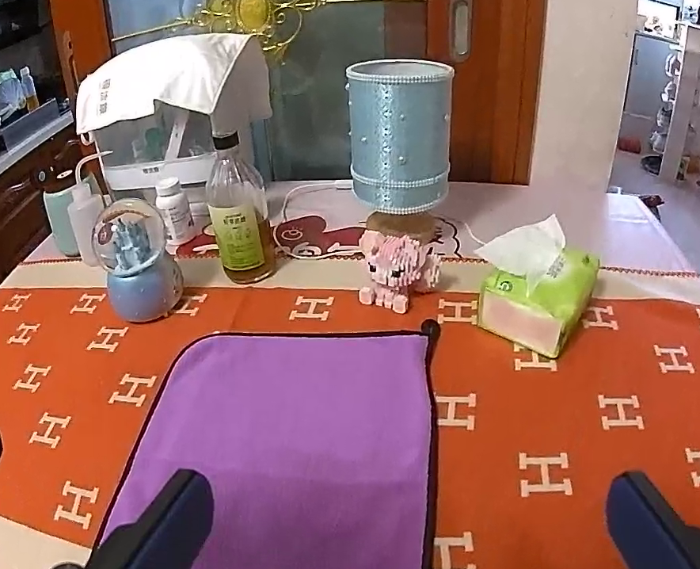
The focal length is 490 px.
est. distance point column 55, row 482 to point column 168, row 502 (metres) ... 0.427
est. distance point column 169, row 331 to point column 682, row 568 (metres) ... 0.580
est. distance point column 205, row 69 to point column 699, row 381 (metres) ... 0.771
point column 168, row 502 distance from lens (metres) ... 0.096
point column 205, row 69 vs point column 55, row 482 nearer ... point column 55, row 482
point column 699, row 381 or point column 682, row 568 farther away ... point column 699, row 381
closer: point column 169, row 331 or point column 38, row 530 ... point column 38, row 530
